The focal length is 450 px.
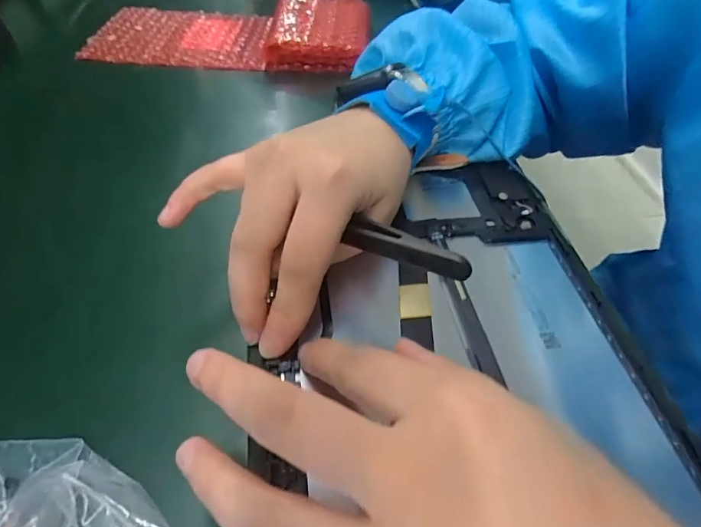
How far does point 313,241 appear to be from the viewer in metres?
0.170

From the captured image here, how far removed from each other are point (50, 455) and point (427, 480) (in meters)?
0.146

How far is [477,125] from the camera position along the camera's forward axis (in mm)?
255

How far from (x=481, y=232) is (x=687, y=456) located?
0.116 metres

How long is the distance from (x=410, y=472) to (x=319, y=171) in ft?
0.345

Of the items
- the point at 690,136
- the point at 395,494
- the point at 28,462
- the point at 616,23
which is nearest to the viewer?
the point at 395,494

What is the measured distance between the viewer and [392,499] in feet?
0.378

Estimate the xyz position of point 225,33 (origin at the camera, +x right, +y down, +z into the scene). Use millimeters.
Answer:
(-127, -233, 428)

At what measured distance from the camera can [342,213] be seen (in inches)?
6.77

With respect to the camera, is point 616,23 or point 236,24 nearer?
point 616,23

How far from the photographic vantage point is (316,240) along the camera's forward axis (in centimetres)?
17.0

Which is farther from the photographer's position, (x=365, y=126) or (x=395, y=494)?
(x=365, y=126)

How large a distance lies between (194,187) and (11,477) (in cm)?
13.1

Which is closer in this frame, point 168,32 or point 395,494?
point 395,494

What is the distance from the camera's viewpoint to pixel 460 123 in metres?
0.252

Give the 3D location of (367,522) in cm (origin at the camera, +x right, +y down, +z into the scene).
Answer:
(0.4, 6.2, 11.4)

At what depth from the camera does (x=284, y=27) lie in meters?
0.394

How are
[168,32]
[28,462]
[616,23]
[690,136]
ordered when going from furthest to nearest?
1. [168,32]
2. [616,23]
3. [690,136]
4. [28,462]

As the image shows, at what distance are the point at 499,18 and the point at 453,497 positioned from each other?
0.280 meters

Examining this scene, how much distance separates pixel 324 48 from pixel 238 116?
10.0cm

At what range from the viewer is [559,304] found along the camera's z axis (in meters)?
0.305

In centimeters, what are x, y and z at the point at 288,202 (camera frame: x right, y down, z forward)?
(-2.4, -2.4, 17.1)

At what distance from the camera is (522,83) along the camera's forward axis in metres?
0.270
